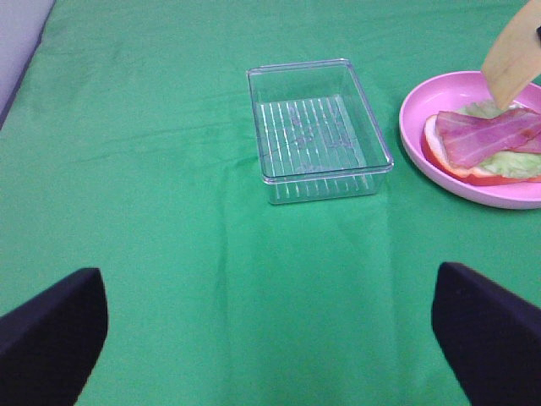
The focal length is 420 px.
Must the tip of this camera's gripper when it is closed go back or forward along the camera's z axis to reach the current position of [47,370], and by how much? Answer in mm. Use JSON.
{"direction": "back", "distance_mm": 29}

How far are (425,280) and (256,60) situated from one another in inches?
15.50

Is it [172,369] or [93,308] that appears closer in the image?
[93,308]

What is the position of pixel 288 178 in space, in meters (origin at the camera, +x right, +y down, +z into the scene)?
(0.020, -0.006, 0.417)

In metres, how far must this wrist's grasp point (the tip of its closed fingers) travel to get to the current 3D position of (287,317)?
0.262

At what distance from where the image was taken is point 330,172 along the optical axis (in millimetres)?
420

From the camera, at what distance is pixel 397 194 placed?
454 mm

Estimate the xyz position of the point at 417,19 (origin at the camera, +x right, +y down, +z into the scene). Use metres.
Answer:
(0.241, -0.267, 0.683)

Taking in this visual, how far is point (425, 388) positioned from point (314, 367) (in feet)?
0.287

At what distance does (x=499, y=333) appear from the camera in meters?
0.092

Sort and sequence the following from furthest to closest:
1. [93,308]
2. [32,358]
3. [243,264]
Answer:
1. [243,264]
2. [93,308]
3. [32,358]

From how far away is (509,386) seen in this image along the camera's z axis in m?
0.088

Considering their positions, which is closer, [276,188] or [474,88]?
[276,188]

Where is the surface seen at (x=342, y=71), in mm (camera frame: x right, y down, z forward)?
(95, -145, 537)

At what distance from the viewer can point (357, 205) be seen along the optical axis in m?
0.445

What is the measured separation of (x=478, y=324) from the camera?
0.100m

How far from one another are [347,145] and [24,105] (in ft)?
1.411

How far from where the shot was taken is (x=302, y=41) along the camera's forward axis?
650mm

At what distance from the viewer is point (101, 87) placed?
23.10 inches

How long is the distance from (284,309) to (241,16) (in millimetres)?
516

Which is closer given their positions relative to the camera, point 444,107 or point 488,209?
point 488,209

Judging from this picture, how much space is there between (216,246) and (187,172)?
0.108 m

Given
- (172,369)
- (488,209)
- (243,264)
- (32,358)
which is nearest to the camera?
(32,358)

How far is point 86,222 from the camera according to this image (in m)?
0.439

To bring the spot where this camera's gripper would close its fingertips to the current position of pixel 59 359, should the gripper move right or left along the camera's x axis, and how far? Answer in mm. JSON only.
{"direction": "left", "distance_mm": 48}

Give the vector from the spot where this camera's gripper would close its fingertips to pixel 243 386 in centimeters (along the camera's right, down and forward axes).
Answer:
(-2.0, 12.8, 21.3)

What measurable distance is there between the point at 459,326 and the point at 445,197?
37.1cm
